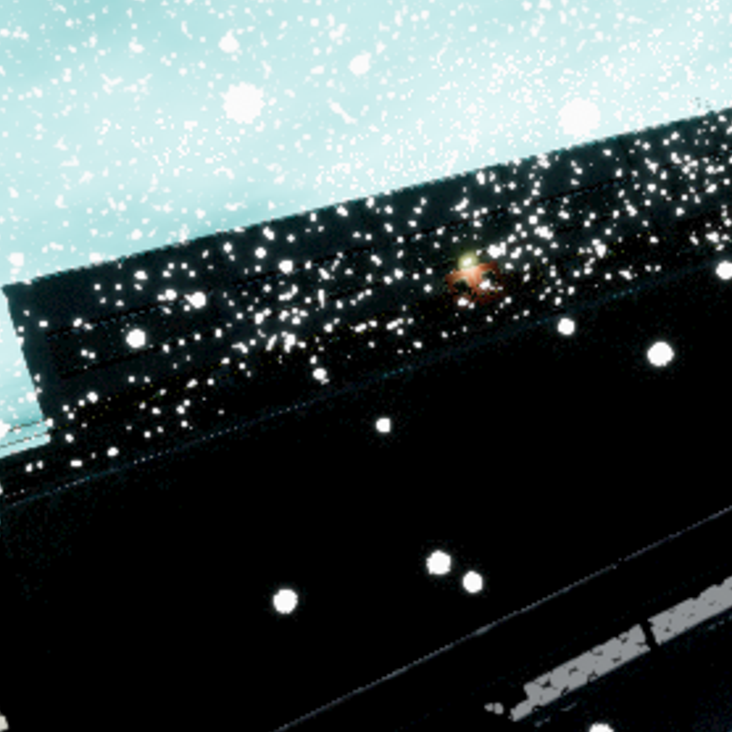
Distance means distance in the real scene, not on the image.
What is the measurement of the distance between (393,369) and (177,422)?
29.2m

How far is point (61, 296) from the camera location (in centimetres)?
3534

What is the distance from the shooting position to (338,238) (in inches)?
1556

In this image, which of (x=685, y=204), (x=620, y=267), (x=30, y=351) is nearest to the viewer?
(x=30, y=351)

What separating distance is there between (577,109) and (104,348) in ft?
116

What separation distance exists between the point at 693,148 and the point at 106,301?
3308cm

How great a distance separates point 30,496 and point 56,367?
29955mm

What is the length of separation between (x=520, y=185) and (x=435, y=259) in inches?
251

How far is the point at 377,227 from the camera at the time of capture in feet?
131

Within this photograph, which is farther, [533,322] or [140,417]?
[140,417]

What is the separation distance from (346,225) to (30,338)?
48.5 ft

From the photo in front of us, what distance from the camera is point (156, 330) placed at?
36.3 m

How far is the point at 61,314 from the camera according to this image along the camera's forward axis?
35.2 m

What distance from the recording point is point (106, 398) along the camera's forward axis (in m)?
34.9

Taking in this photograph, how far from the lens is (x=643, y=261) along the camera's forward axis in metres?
40.4

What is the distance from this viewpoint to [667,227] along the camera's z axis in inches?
1615

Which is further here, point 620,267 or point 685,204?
point 685,204

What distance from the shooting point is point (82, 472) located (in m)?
6.43

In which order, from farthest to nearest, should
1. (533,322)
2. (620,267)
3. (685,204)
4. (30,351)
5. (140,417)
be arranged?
(685,204) → (620,267) → (30,351) → (140,417) → (533,322)

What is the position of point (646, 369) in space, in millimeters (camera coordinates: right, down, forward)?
(2634, 8, 7824)

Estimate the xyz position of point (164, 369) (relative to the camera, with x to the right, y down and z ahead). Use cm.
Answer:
(-848, 3, 3589)

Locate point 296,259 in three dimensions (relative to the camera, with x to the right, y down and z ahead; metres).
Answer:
(-3.18, -5.04, 38.69)
